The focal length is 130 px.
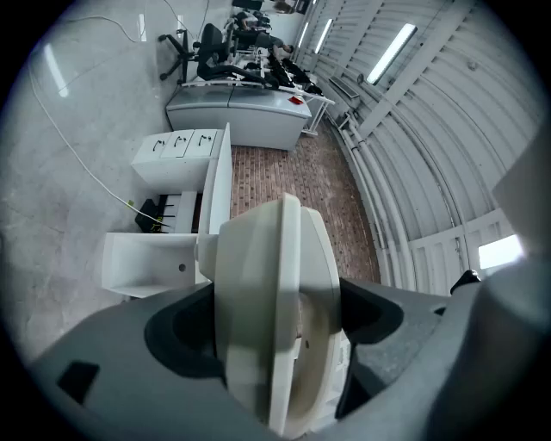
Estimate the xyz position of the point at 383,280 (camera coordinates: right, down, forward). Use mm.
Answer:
(1365, 809, 1286)

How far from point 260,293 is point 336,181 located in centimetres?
191.3

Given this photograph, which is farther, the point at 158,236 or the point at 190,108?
the point at 190,108

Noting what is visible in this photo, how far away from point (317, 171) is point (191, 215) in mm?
1566

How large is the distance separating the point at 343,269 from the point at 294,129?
5.407 ft

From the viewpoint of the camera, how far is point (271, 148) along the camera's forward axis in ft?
5.340

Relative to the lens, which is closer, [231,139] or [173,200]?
[173,200]

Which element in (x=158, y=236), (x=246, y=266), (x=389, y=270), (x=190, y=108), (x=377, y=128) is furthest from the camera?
(x=377, y=128)

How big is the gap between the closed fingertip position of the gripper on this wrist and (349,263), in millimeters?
1528

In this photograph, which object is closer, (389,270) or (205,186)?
(205,186)

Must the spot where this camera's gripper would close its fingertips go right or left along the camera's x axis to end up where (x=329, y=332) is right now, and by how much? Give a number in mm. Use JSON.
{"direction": "right", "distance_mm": 23}

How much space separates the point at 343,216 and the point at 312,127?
1475mm

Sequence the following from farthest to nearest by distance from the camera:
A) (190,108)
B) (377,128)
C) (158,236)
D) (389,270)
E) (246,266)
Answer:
(377,128) → (389,270) → (190,108) → (158,236) → (246,266)

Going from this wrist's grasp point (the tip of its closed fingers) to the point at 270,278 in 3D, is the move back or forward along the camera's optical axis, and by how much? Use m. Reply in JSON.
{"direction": "back", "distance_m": 0.048}

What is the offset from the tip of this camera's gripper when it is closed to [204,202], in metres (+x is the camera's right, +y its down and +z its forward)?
(-0.380, -0.128, 0.507)

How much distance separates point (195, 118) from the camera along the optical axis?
99.8cm

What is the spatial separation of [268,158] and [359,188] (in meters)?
1.415

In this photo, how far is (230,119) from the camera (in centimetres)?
109.6

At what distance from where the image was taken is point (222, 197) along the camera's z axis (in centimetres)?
81.9

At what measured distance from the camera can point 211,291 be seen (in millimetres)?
68

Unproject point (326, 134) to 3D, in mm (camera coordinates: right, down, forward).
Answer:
(927, -1533, 2089)

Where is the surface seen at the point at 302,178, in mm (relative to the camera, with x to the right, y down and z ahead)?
(322, -480, 1562)

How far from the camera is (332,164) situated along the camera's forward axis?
5.913ft

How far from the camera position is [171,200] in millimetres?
1046

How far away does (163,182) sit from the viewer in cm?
87.0

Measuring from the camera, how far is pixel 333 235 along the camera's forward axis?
54.61 inches

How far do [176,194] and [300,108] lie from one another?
1.541 m
